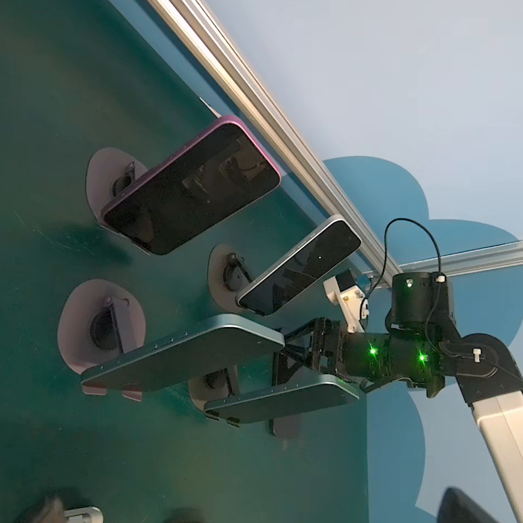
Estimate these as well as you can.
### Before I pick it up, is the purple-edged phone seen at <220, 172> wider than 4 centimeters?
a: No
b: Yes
b: Yes

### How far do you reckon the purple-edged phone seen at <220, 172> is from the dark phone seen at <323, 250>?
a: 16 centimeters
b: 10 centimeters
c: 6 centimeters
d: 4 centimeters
a: 16 centimeters

